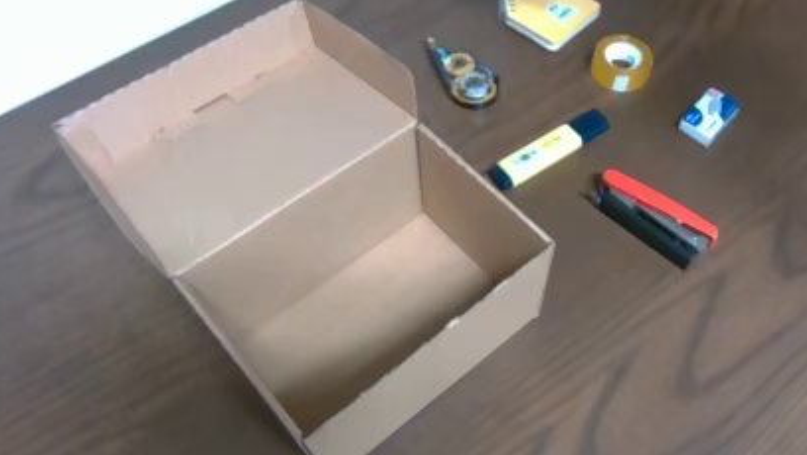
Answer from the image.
- Euclidean distance the yellow tape roll located at (620, 54) to the unclosed cardboard box located at (353, 260): 12.8 inches
- which nearer the yellow tape roll located at (620, 54) or the unclosed cardboard box located at (353, 260): The unclosed cardboard box
- the yellow tape roll located at (620, 54) width estimate: 2.1 inches
